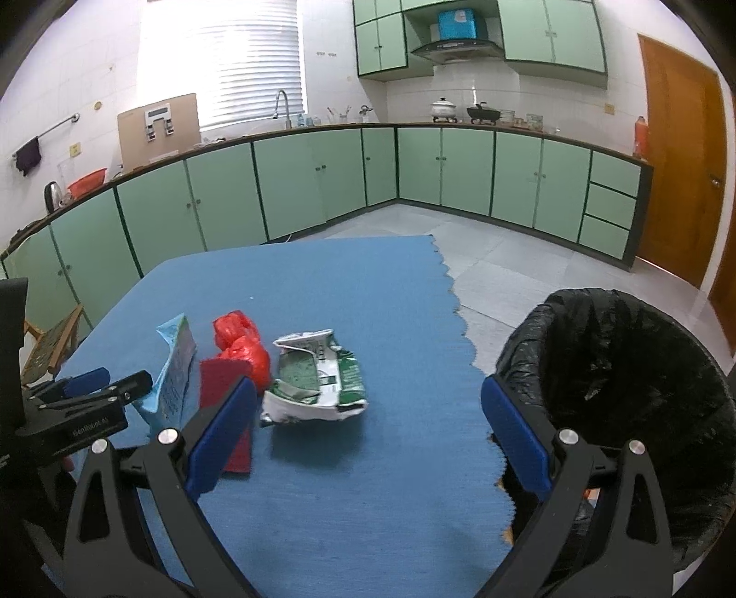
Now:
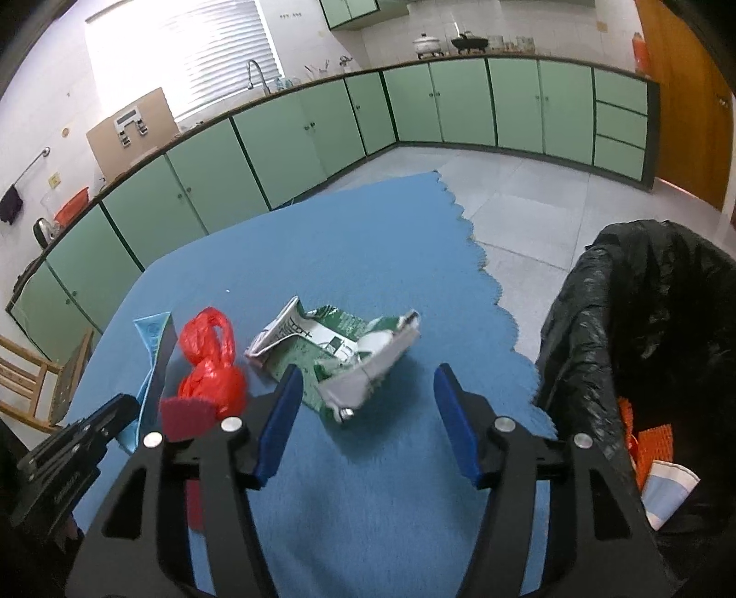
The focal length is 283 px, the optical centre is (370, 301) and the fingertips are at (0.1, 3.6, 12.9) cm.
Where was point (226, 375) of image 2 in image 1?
[259, 357]
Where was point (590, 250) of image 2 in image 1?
[539, 306]
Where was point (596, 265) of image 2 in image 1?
[540, 316]
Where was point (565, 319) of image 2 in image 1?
[510, 349]
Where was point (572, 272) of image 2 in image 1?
[523, 321]
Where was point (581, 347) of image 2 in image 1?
[517, 363]
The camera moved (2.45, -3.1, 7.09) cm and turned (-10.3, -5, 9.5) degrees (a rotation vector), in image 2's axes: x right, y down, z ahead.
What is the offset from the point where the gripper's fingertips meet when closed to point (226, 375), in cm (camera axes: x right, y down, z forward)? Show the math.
Same point in image 1: (259, 357)
Lens distortion: too large to triangulate
Depth by eye ≈ 15.5 cm
Right of the camera ≈ -8.9 cm
Down from the camera ≈ 4.6 cm
From the fingertips = (right, down, depth) - fingertips = (-8.9, 4.6, 15.5) - (0.1, 3.6, 12.9) = (-9.0, 1.0, 2.6) cm
Between the fingers? no
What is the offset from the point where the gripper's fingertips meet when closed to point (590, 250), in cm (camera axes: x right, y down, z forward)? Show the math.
Same point in image 1: (539, 306)
Lens distortion: too large to triangulate
Depth by eye ≈ 16.7 cm
Right of the camera ≈ 17.0 cm
Down from the camera ≈ -4.0 cm
From the fingertips = (right, down, depth) - fingertips = (17.0, -4.0, 16.7) - (0.1, 3.6, 12.9) = (16.9, -7.6, 3.8) cm
Between the fingers? no
